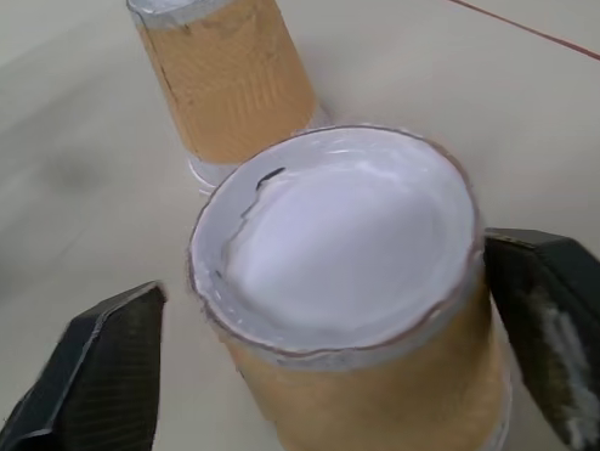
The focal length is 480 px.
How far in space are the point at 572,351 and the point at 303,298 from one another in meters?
0.041

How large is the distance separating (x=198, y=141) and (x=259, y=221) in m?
0.119

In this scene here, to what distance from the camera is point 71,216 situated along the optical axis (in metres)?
0.218

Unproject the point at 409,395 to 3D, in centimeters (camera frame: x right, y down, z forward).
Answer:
(1.9, 2.9, 8.2)

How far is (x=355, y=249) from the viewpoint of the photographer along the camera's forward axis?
0.087m

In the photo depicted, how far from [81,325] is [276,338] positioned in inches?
1.23

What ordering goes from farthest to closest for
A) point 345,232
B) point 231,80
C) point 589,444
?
point 231,80, point 345,232, point 589,444

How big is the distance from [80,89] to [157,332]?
25.0 cm

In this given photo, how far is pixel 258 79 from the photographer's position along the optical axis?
183 millimetres

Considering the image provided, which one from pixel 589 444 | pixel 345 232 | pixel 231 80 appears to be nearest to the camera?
pixel 589 444

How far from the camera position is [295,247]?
9.0 cm

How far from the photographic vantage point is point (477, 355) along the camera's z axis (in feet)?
0.287

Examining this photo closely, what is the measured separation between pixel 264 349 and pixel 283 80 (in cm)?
13.9

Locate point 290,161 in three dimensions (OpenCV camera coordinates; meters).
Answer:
(-0.002, -0.013, 0.100)

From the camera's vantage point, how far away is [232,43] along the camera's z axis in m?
0.172

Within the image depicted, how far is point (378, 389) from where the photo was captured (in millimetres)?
80

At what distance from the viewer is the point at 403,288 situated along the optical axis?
7.7cm

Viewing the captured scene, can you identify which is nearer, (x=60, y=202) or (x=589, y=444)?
(x=589, y=444)

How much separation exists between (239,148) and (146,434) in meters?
0.140

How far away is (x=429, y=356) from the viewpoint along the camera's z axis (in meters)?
0.078

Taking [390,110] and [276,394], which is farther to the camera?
[390,110]

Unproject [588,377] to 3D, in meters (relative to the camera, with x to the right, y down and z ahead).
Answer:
(0.039, 0.021, 0.066)

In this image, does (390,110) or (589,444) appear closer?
(589,444)
